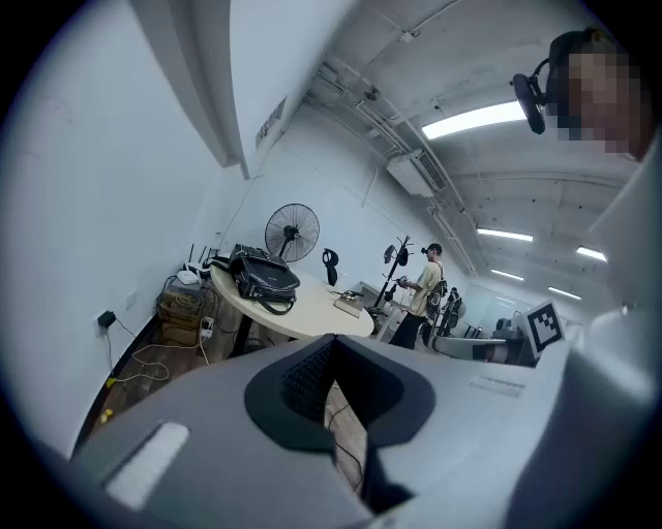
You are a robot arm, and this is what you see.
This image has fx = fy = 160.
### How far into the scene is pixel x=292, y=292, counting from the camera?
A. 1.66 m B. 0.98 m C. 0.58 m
C. 0.58 m

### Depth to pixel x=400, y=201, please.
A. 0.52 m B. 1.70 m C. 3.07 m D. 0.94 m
C. 3.07 m

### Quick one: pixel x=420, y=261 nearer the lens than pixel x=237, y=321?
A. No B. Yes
A. No

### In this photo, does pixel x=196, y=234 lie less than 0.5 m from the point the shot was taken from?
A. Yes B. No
B. No

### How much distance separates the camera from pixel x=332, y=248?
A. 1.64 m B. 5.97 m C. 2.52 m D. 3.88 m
C. 2.52 m

